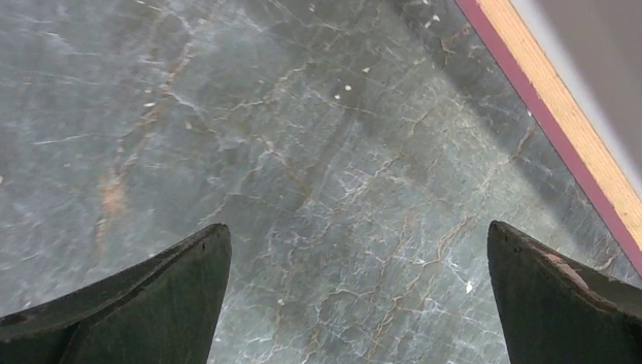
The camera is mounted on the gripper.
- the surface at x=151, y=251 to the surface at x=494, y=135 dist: 20 cm.
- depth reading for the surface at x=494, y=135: 24 cm.
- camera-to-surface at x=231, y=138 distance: 24 cm.
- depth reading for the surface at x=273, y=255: 24 cm.
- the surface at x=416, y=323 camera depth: 25 cm.
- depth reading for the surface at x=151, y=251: 24 cm.
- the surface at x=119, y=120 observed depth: 24 cm.
